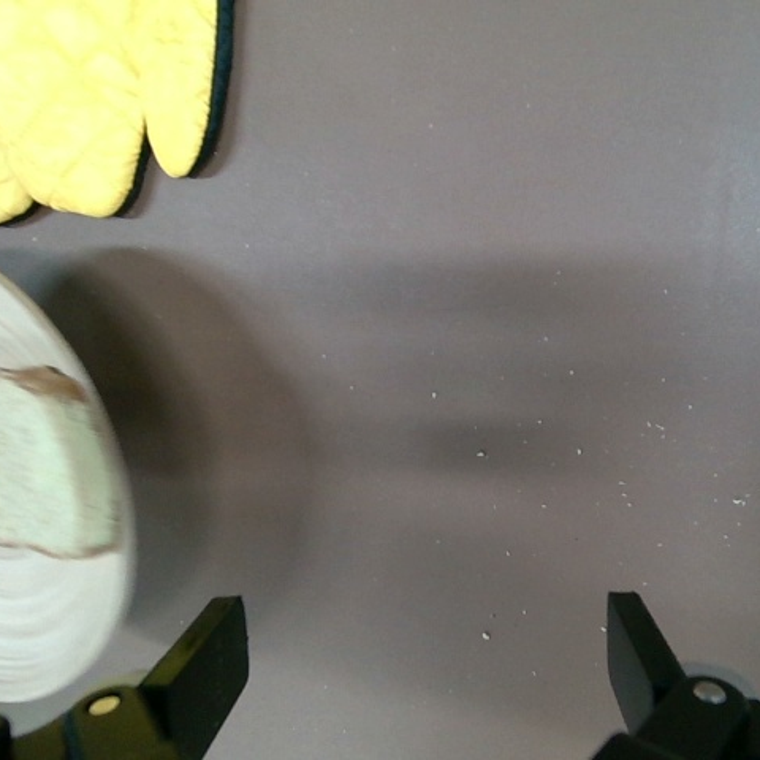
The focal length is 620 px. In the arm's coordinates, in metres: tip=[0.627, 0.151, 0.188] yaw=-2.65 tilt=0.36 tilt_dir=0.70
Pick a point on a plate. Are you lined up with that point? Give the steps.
Plate: pixel (40, 616)
Spot straight below the gripper: (564, 428)
Error right in the picture ≈ -0.343 m
Error up in the picture ≈ -0.143 m
Picture right, in the arm's axes = (cos(yaw), sin(yaw)) = (cos(-2.65), sin(-2.65)) = (-0.882, -0.472)
Picture up, in the arm's axes = (-sin(yaw), cos(yaw)) = (0.472, -0.882)
Move = error right × picture right + error up × picture up = -0.343 × (-0.882, -0.472) + (-0.143) × (0.472, -0.882) = (0.235, 0.288) m
New position = tip + move = (0.627, 0.151) + (0.235, 0.288) = (0.862, 0.439) m
Length of the move = √(0.235² + 0.288²) = 0.372 m
Lined up (within 0.02 m)? 0.372 ≥ 0.02, so no
